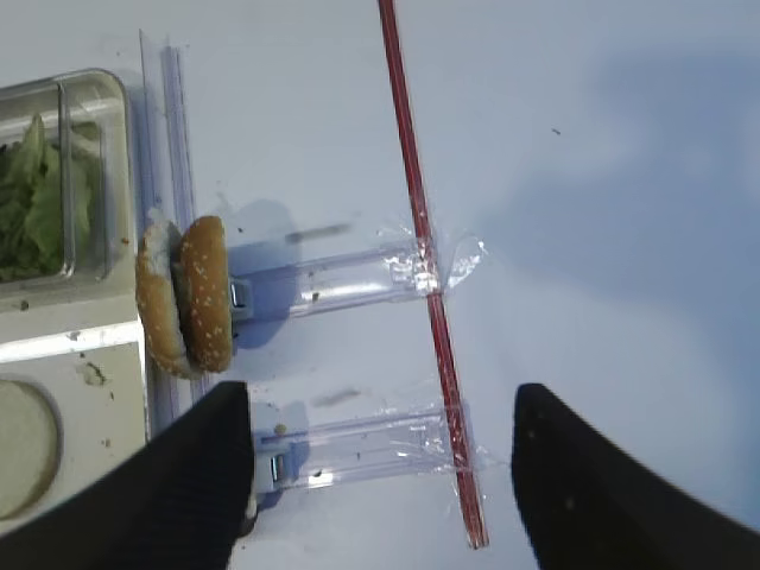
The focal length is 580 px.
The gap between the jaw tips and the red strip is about 0.26 metres.
